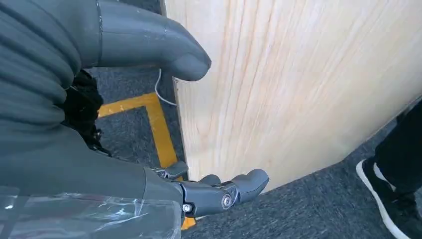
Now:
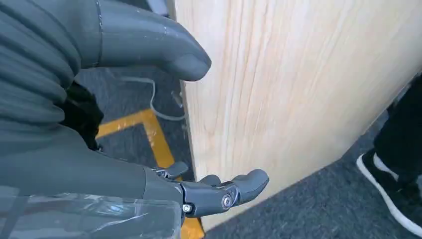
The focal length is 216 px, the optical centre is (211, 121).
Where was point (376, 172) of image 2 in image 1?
[374, 179]
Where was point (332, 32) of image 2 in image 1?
[343, 40]
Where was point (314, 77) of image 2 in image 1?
[319, 84]
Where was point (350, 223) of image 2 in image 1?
[340, 227]
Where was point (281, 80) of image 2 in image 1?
[283, 85]
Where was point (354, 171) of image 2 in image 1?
[352, 175]
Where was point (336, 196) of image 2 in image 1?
[330, 199]
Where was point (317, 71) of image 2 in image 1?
[323, 79]
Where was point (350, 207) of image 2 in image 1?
[342, 211]
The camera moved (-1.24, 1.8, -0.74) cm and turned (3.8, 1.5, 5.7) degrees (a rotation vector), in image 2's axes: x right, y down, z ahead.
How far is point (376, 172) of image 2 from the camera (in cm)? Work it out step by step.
Same point in image 1: (374, 179)
Lens distortion: small
Without the rotation = (374, 179) rotated by (-3.8, -1.5, -5.7) degrees = (374, 177)
Disparity in y = 177 − 172 = 5 px, too small to triangulate
Estimated depth ≈ 74.8 cm
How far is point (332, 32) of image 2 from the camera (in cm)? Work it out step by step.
Same point in image 1: (343, 40)
Lens distortion: small
Without the rotation = (343, 40) rotated by (-3.8, -1.5, -5.7) degrees = (325, 45)
Disparity in y = 45 − 32 = 13 px
Pixels from centre = 45 − 121 = -76 px
Depth = (focal length × move down − pixels from centre × move ahead) ÷ disparity = (216 × 1.8 − (-76) × (-0.74)) ÷ 13 = (388.8 − 56.24) ÷ 13 = 332.56 ÷ 13 = 25.6 cm
